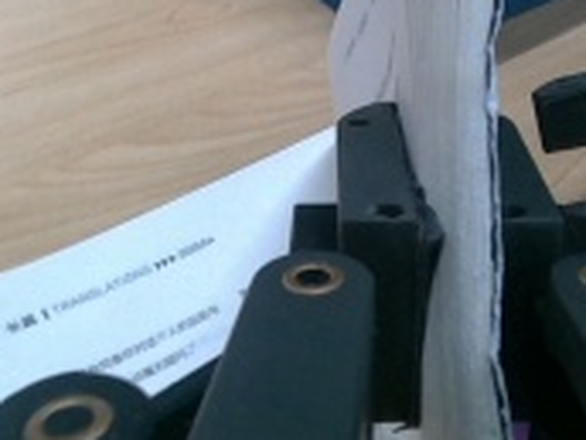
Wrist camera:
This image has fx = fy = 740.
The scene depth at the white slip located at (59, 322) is twenty centimetres.
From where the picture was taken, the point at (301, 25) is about thirty-one centimetres away.
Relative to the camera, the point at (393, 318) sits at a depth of nine centimetres.
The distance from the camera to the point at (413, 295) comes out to nine centimetres.
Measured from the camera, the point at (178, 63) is twenty-eight centimetres away.
